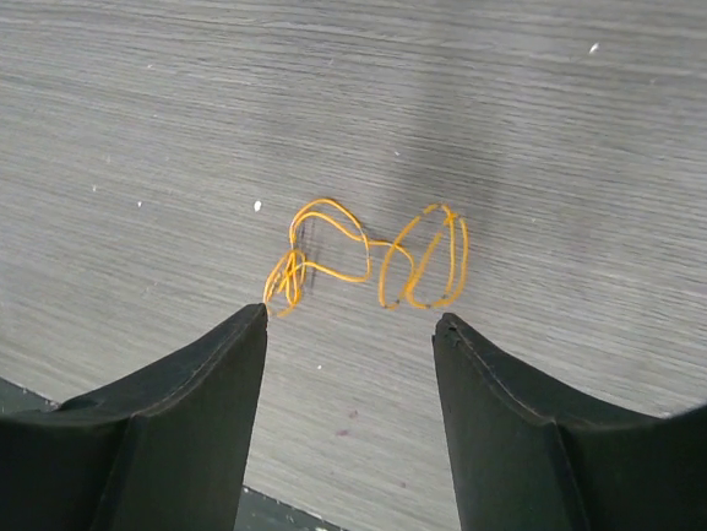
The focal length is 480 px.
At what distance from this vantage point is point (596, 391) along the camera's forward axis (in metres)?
0.226

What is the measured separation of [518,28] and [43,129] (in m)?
0.279

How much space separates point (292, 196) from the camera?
0.251 metres

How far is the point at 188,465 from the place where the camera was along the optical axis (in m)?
0.083

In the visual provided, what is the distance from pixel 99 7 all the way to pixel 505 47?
216 millimetres

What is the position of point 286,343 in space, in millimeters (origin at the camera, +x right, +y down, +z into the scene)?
(-39, 45, 278)

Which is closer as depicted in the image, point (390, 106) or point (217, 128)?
point (390, 106)

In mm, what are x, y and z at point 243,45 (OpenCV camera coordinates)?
(-55, -110, 238)

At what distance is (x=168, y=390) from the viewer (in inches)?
3.28

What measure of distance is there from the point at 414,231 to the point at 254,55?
11.8 centimetres

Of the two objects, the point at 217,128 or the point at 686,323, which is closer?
the point at 686,323

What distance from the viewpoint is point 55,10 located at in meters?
0.269

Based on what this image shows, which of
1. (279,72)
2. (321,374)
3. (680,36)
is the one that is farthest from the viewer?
(321,374)

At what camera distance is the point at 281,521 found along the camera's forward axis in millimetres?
317

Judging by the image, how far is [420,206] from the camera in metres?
0.230

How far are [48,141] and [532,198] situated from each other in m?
0.286

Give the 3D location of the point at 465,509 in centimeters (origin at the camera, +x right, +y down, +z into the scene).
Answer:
(2.5, 5.5, 10.8)

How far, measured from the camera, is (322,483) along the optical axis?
0.296 metres

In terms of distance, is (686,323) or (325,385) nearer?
(686,323)

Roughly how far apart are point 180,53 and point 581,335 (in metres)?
0.246

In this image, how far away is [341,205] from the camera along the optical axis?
24.4cm

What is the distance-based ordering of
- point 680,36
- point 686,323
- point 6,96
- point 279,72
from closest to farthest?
point 680,36 < point 686,323 < point 279,72 < point 6,96

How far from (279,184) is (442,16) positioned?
11.1 cm
